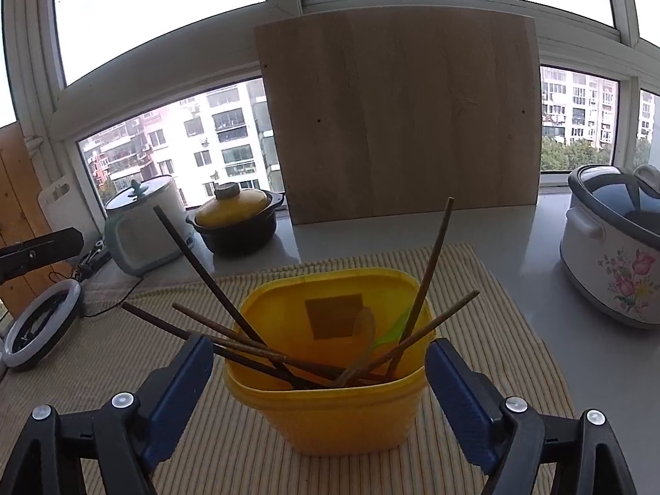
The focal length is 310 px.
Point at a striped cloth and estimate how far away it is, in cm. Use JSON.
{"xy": [238, 494], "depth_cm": 22.3}
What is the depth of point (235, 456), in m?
0.26
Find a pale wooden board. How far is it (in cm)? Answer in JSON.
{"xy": [397, 109], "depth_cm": 51.7}
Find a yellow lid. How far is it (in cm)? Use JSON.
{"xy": [232, 206], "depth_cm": 55.3}
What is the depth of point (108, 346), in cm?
41.2
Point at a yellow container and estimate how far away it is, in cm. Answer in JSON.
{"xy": [349, 420], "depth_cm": 18.5}
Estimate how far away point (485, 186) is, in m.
0.57
